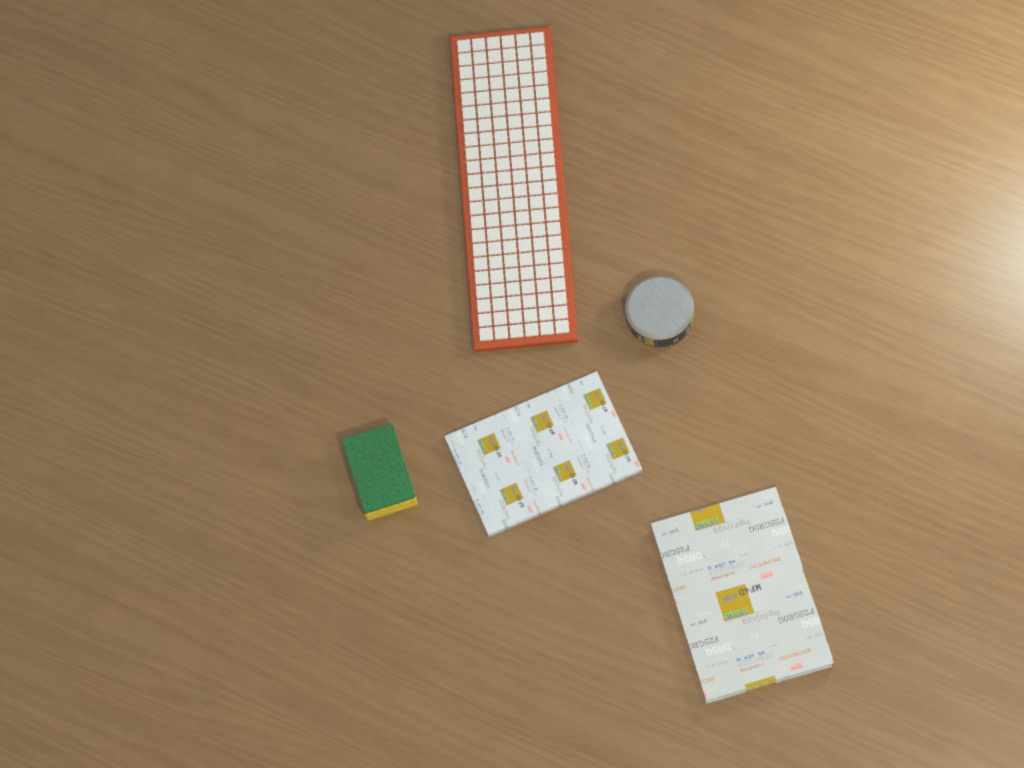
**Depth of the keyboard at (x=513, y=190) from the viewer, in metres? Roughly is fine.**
4.4 meters

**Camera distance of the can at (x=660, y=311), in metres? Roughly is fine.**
4.3 meters

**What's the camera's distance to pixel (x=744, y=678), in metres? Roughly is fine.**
4.1 meters

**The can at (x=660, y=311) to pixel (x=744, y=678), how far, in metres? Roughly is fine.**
0.5 meters

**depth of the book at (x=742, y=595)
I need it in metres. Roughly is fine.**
4.2 meters

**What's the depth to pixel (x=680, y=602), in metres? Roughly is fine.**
4.2 meters

